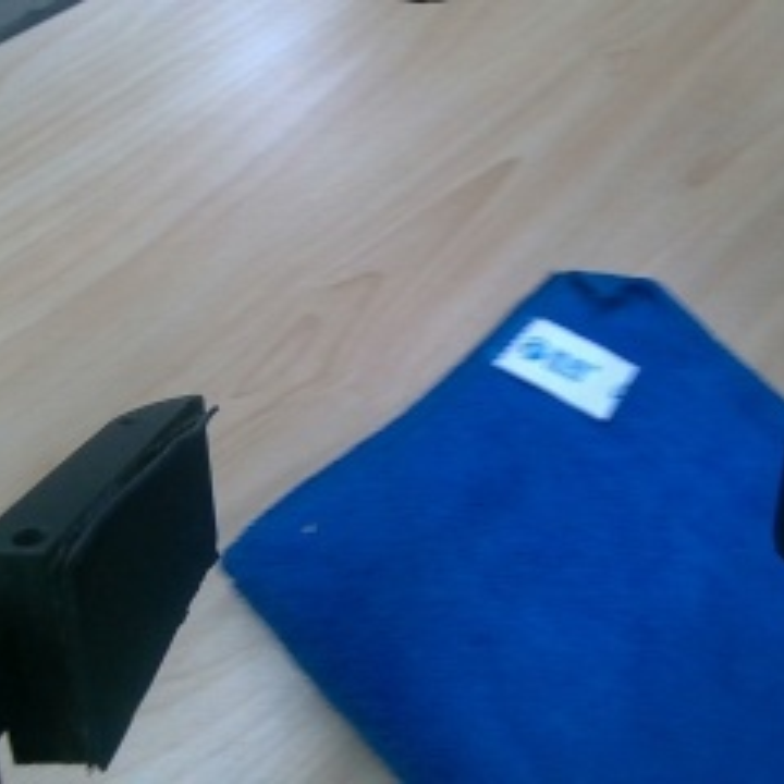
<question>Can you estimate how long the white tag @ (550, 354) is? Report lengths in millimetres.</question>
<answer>34 mm</answer>
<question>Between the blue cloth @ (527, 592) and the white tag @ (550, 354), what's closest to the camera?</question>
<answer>the blue cloth</answer>
